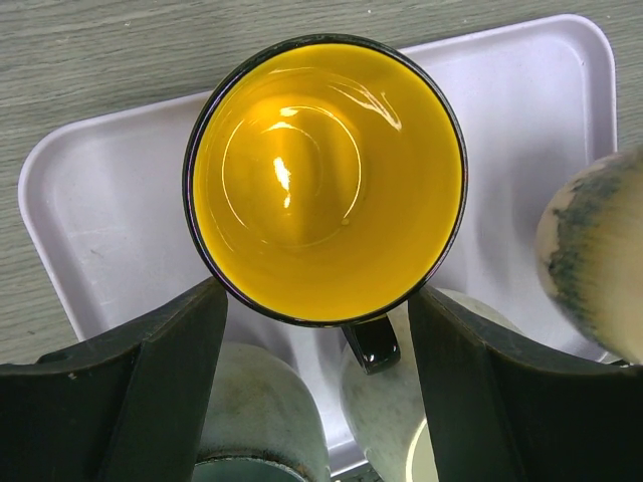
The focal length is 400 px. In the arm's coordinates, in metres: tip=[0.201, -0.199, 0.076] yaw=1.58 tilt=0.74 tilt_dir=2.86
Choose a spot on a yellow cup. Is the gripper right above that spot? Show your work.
Yellow cup: pixel (325, 175)
Spot straight below the gripper: (315, 287)
Gap right in the image ~ 0.012 m
Gap up in the image ~ 0.042 m
Image right, in the arm's axes = (cos(yaw), sin(yaw)) = (cos(1.58), sin(1.58)) = (-0.009, 1.000)
Image up, in the arm's axes = (-sin(yaw), cos(yaw)) = (-1.000, -0.009)
Move = gap right * image right + gap up * image up = 0.012 * (-0.009, 1.000) + 0.042 * (-1.000, -0.009) = (-0.042, 0.012) m
Goal = tip + move = (0.201, -0.199) + (-0.042, 0.012) = (0.159, -0.187) m
Length of the move = sqrt((-0.042)**2 + 0.012**2) = 0.044 m
Lined up (within 0.02 m)? 0.044 >= 0.02, so no
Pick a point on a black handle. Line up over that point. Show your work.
Black handle: pixel (372, 338)
Spot straight below the gripper: (315, 287)
Gap right in the image ~ 0.019 m
Gap up in the image ~ -0.018 m
Image right, in the arm's axes = (cos(yaw), sin(yaw)) = (cos(1.58), sin(1.58)) = (-0.009, 1.000)
Image up, in the arm's axes = (-sin(yaw), cos(yaw)) = (-1.000, -0.009)
Move = gap right * image right + gap up * image up = 0.019 * (-0.009, 1.000) + (-0.018) * (-1.000, -0.009) = (0.018, 0.019) m
Goal = tip + move = (0.201, -0.199) + (0.018, 0.019) = (0.219, -0.180) m
Length of the move = sqrt(0.018**2 + 0.019**2) = 0.026 m
Lined up to begin with (within 0.02 m)? 0.026 >= 0.02, so no
